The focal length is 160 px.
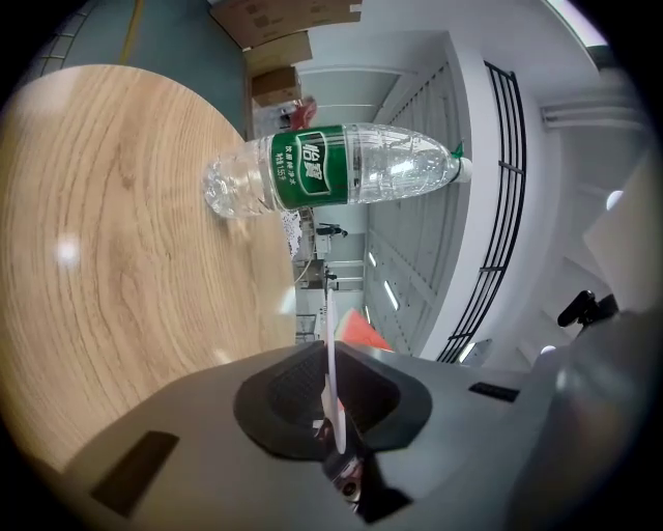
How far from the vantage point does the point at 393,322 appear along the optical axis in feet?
12.693

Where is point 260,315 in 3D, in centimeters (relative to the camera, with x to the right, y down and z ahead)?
(-11.7, 8.7, 24.9)

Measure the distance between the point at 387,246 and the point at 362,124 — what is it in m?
4.370

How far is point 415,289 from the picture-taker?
2.895 metres

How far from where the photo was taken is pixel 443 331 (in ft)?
6.502

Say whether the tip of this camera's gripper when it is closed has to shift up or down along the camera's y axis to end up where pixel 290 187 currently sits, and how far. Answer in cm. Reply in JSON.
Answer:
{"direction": "up", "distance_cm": 12.4}

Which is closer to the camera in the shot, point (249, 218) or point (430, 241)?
point (249, 218)

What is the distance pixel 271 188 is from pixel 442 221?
2.678 meters

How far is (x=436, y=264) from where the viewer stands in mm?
2249

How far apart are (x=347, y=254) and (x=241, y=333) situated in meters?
4.884

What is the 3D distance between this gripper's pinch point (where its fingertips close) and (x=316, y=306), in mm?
4762

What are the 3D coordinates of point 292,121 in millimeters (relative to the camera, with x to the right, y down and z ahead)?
(-781, -3103, 2645)

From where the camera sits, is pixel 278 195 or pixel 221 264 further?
pixel 221 264

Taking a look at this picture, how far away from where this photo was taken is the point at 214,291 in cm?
15.3

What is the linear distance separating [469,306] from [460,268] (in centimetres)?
106.6

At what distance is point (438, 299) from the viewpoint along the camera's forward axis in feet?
6.153

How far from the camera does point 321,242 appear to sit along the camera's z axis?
487.5cm

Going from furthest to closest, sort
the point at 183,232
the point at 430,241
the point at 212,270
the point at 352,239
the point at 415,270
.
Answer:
1. the point at 352,239
2. the point at 415,270
3. the point at 430,241
4. the point at 212,270
5. the point at 183,232

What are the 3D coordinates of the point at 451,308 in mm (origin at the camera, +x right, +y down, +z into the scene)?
(1683, 601, 1792)

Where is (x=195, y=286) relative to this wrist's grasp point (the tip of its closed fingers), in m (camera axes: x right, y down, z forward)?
(-0.140, -0.032, 0.017)

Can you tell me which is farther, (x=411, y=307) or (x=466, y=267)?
(x=411, y=307)

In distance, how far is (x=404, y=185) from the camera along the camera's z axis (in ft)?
0.464

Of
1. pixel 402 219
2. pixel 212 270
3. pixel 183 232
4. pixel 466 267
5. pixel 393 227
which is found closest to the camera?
pixel 183 232

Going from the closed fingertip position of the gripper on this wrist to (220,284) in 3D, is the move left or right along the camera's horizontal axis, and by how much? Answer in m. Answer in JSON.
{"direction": "left", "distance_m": 0.136}

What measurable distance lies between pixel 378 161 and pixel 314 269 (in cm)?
406.0

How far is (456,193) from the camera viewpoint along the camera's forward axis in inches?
65.41

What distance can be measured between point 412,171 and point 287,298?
365 millimetres
